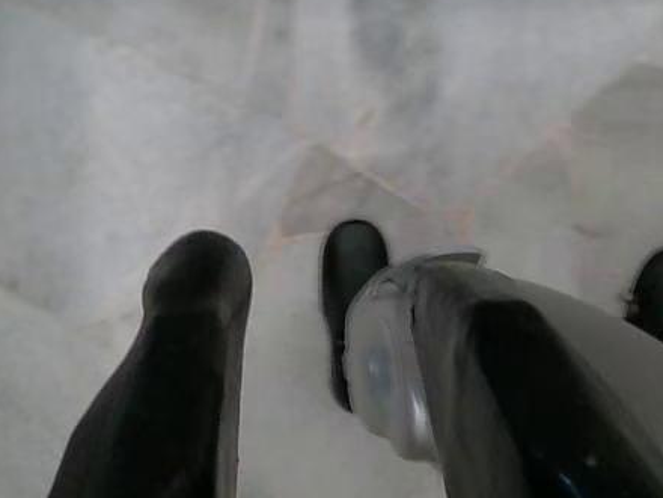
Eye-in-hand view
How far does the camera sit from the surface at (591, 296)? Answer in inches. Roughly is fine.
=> Maybe 25 in.
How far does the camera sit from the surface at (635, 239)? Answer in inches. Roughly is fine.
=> Maybe 25 in.
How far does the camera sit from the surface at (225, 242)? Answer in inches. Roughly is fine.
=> Maybe 4 in.
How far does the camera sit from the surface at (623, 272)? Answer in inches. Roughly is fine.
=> Maybe 25 in.
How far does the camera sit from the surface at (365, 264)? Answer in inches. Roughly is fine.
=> Maybe 23 in.
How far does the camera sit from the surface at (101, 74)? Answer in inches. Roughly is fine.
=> Maybe 23 in.
